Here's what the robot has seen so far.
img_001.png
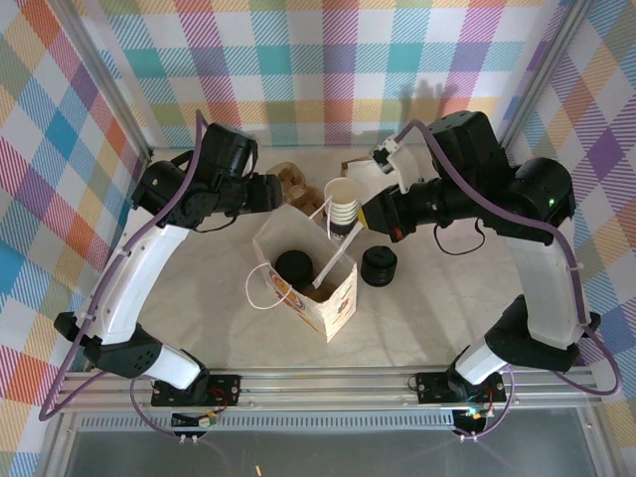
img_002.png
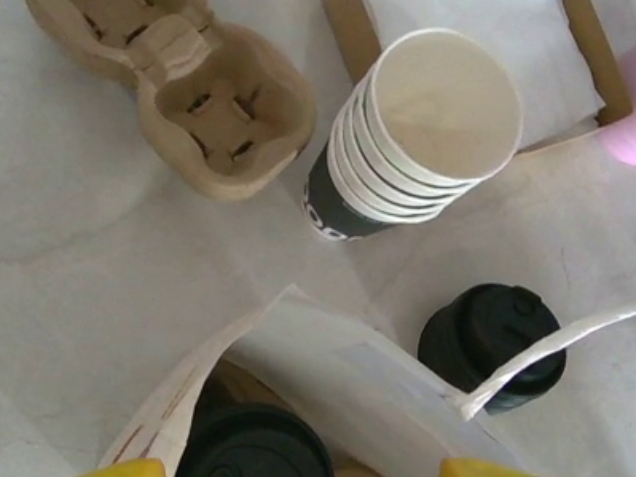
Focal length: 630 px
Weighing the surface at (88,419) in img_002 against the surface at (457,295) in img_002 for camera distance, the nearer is the surface at (88,419) in img_002.
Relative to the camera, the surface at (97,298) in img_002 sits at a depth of 424 mm.
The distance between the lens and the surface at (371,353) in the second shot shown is 209 mm.
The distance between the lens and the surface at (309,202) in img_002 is 459 mm.
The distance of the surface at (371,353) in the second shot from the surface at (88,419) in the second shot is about 270 mm.
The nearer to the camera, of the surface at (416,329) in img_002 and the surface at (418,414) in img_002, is the surface at (418,414) in img_002.
